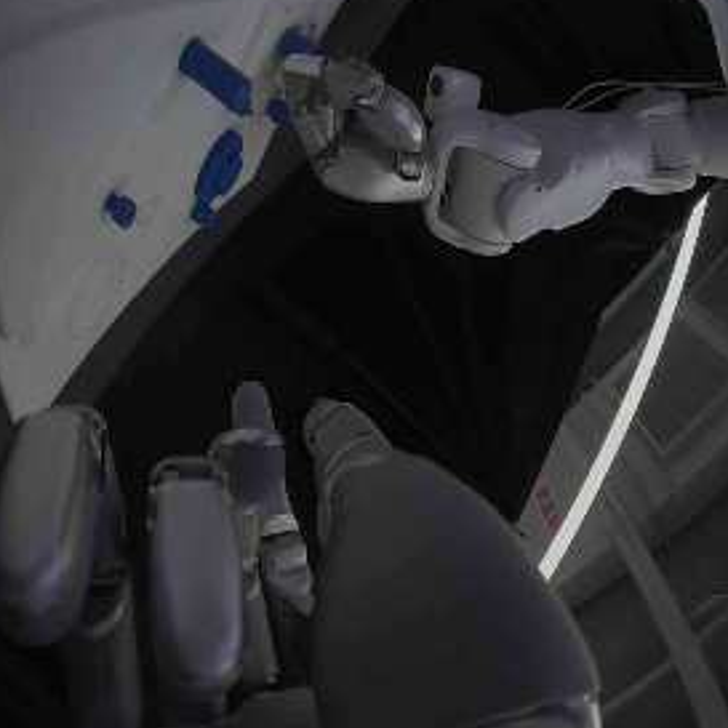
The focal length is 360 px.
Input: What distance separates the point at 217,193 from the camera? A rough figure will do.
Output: The point at 217,193 lies at roughly 0.32 m from the camera.
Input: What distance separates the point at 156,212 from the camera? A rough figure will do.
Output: The point at 156,212 lies at roughly 0.25 m from the camera.
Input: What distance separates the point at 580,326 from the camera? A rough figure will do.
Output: The point at 580,326 lies at roughly 1.12 m from the camera.
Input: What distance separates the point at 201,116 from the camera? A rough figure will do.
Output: The point at 201,116 lies at roughly 0.23 m from the camera.
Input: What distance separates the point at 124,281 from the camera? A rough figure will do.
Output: The point at 124,281 lies at roughly 0.25 m from the camera.
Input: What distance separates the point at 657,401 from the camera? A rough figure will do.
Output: The point at 657,401 lies at roughly 1.91 m from the camera.
